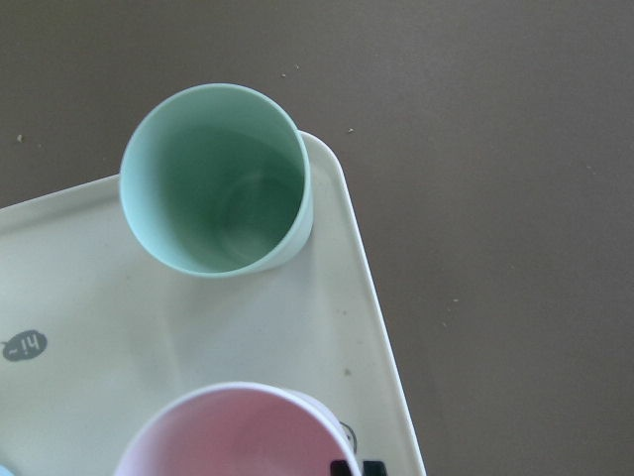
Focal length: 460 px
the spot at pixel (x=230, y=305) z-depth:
9.8 in.
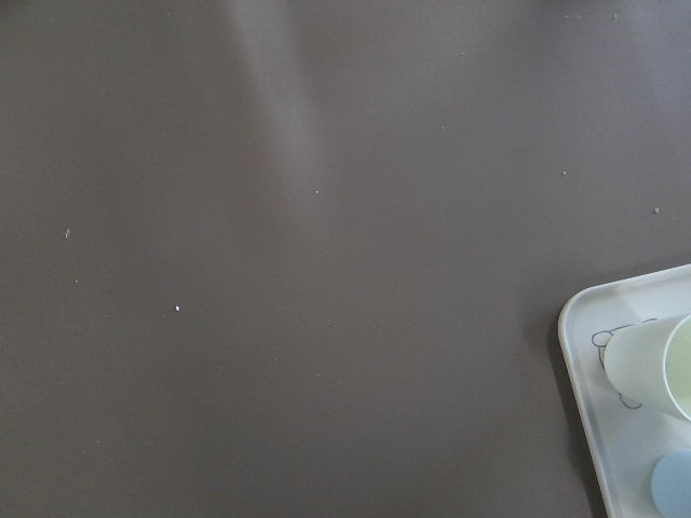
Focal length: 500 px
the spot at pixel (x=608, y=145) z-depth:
16.5 in.
